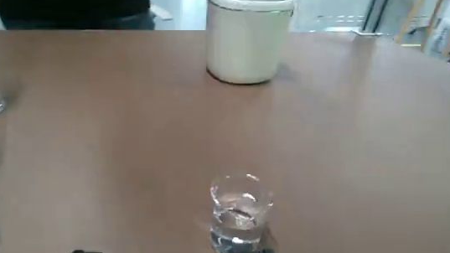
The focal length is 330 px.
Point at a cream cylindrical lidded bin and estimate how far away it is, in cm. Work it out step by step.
Pixel: (248, 33)
Opposite edges: (207, 32), (286, 36)
Size in pixels = sqrt((286 - 207)**2 + (36 - 32)**2) = 79 px
Actual size ~ 12.9 cm
Distance from the camera = focal length * actual size / size in pixels = 330 * 12.9 / 79 = 53.9 cm
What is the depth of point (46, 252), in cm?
27.0
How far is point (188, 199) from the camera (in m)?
0.33
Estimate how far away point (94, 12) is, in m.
0.76
